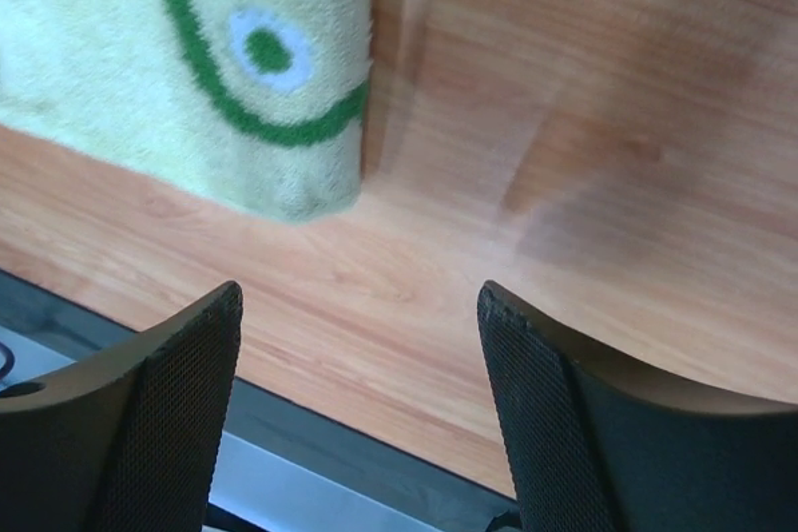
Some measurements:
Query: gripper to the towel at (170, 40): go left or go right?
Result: Left, that's it.
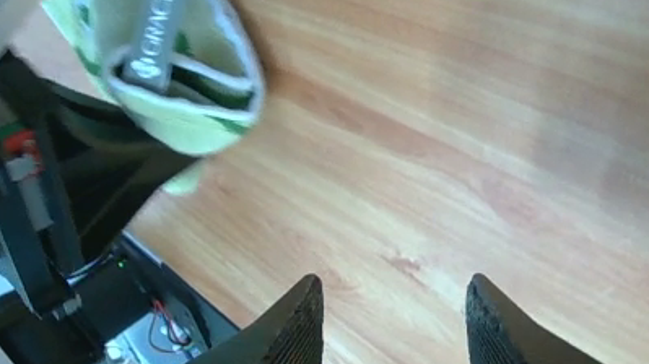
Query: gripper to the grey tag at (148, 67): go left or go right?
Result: Left, that's it.
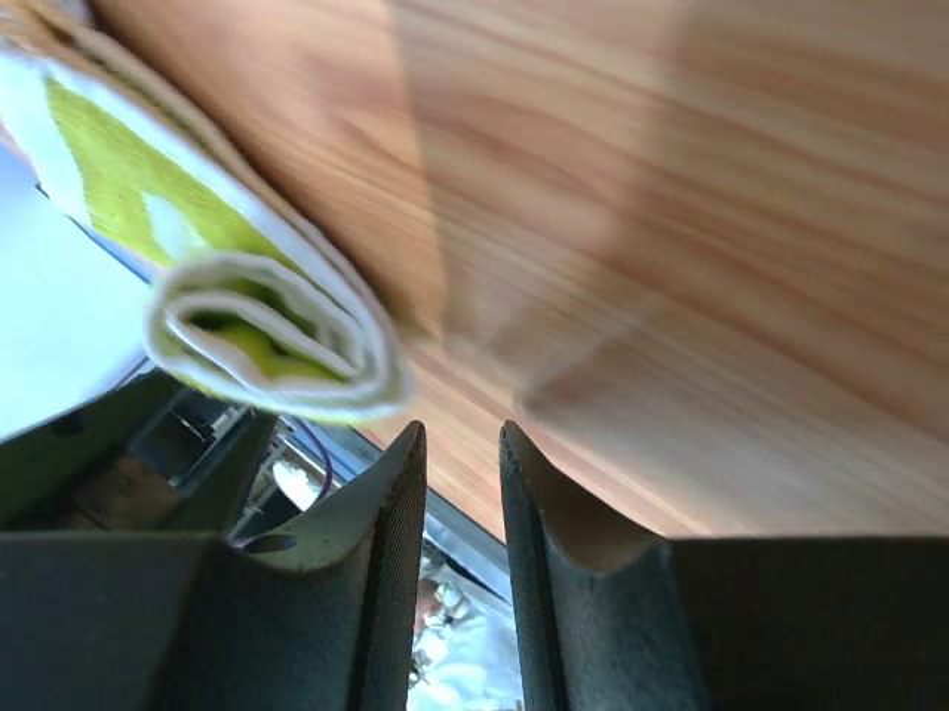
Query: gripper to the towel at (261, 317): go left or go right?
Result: Left, that's it.
